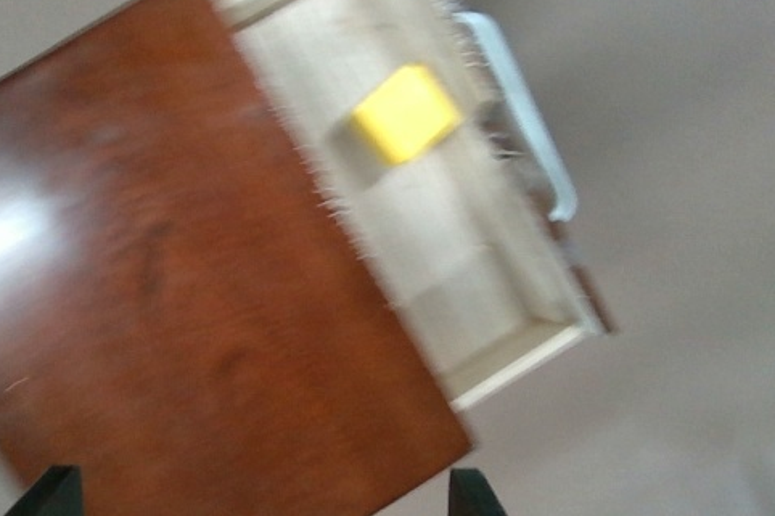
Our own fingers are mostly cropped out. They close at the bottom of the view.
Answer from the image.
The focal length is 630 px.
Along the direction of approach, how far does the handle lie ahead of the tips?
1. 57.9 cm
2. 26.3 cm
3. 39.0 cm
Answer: 2. 26.3 cm
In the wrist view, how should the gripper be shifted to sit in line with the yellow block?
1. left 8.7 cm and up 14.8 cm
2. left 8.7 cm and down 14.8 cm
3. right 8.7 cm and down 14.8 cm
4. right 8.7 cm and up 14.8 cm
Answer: 4. right 8.7 cm and up 14.8 cm
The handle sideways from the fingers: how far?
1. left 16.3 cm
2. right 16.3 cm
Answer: 2. right 16.3 cm
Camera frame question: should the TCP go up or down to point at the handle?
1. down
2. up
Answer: 2. up
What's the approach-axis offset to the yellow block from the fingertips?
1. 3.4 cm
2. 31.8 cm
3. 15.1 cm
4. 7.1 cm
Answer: 2. 31.8 cm
